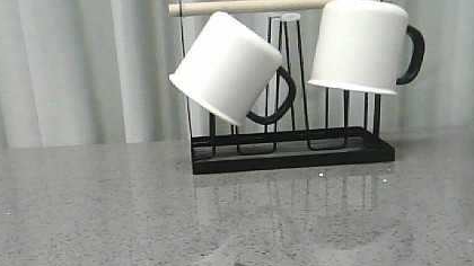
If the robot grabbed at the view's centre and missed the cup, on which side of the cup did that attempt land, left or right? left
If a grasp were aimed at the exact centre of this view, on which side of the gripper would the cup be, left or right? right
